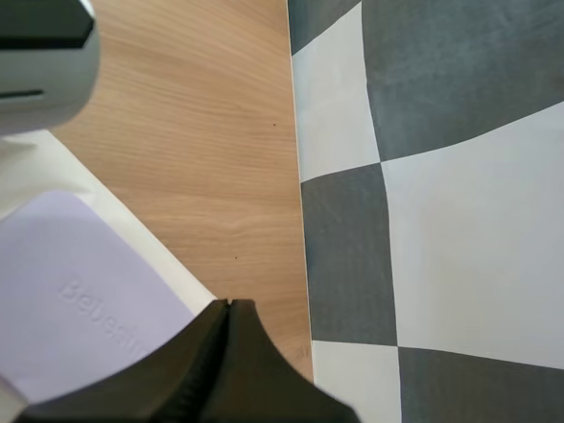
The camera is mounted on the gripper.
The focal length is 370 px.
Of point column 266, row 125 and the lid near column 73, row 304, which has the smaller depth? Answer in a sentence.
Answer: In this photo, of point column 266, row 125 and the lid near column 73, row 304, the one closer to the camera is the lid near column 73, row 304.
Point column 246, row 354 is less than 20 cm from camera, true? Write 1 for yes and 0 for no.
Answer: 1
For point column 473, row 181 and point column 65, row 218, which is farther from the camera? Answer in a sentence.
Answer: In terms of distance to the camera, between point column 473, row 181 and point column 65, row 218 the larger belongs to point column 473, row 181.
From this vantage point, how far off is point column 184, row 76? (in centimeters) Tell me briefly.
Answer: Point column 184, row 76 sits 30.3 cm from the camera.
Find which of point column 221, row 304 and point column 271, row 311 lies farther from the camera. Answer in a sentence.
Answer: Comparing point column 221, row 304 with point column 271, row 311, the object at greater depth is point column 271, row 311.
